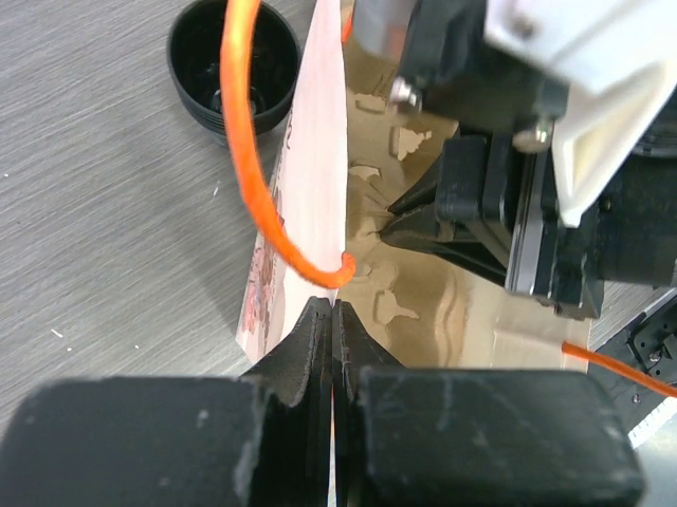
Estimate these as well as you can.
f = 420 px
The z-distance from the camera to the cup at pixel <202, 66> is 32.3 cm.
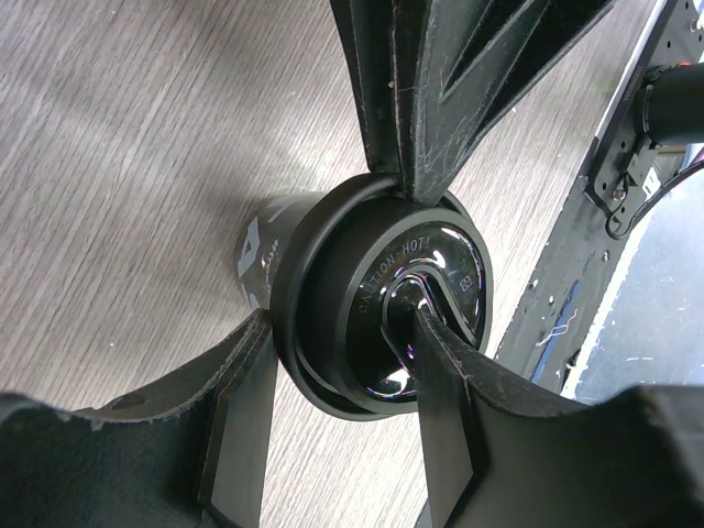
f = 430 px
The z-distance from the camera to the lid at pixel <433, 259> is 13.7 cm.
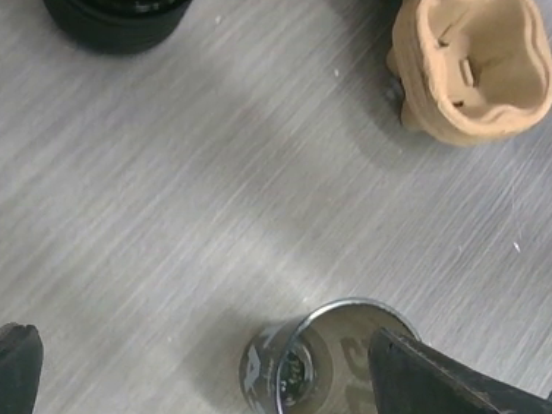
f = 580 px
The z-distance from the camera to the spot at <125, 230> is 34.3 cm.
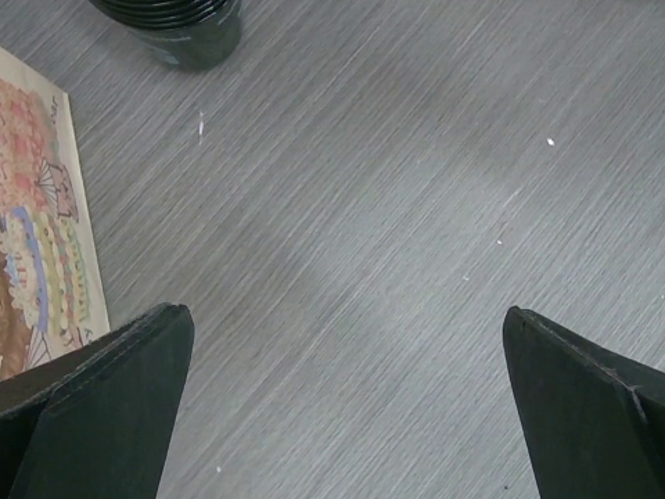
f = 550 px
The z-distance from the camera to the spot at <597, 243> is 37.3 cm.
